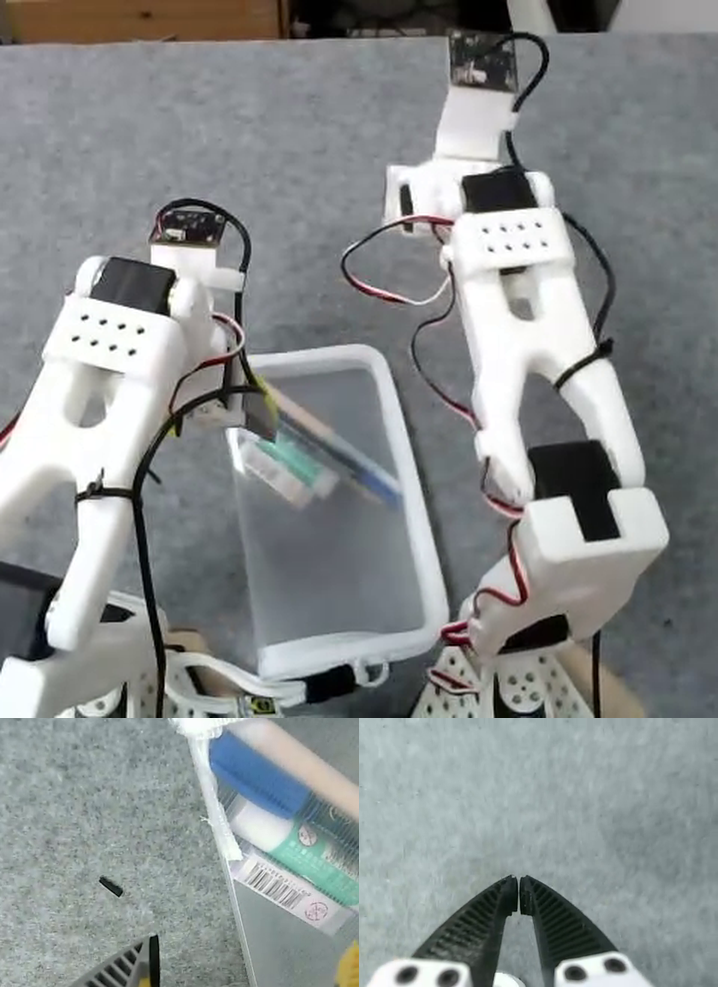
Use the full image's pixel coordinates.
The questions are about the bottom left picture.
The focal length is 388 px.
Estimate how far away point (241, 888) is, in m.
0.187
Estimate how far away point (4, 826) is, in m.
0.174
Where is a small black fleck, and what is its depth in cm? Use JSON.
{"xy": [112, 886], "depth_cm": 18.7}
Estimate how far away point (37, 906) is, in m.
0.194
